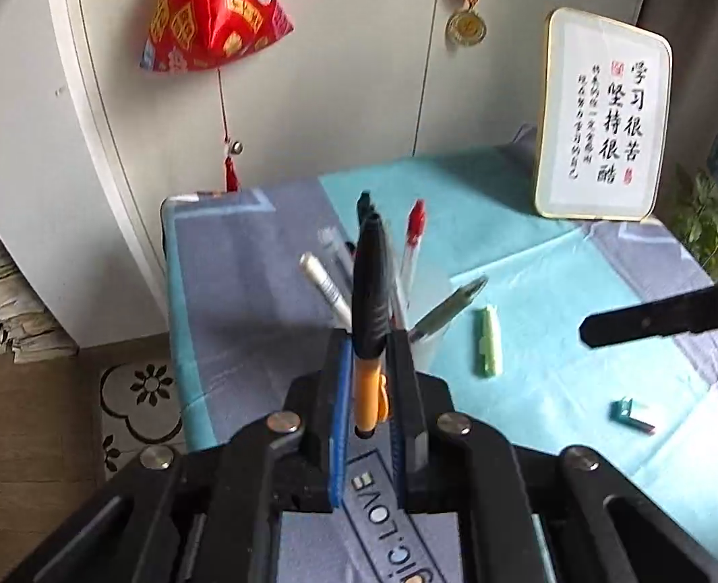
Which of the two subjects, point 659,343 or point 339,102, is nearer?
point 659,343

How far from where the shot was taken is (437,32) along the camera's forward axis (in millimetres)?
564

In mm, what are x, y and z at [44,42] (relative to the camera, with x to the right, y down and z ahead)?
(-391, -282, 323)

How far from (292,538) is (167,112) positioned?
57.2 centimetres

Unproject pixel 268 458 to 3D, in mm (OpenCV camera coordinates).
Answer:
(-17, 32, 73)

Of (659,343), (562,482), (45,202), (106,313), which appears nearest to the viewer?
(562,482)

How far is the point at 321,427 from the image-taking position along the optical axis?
82 mm

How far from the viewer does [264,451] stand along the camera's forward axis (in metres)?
0.074

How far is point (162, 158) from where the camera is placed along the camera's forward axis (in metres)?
0.588

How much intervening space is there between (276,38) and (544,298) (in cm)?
46.3

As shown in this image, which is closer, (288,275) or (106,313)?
(288,275)

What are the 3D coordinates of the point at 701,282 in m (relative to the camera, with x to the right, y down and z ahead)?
(0.432, 0.004, 0.392)

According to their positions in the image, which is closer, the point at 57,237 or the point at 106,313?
the point at 57,237

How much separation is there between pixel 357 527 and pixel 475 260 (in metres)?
0.269

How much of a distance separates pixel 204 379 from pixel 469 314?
0.753 feet

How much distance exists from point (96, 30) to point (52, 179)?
225 mm

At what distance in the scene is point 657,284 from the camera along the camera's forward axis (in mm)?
387

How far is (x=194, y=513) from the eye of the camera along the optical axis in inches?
2.70

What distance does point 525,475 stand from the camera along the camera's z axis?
0.237ft

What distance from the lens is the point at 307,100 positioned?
0.597 m

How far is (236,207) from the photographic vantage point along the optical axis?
16.75 inches

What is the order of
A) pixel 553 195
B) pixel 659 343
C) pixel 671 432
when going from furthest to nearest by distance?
pixel 553 195 → pixel 659 343 → pixel 671 432

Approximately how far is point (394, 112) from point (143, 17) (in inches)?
17.48
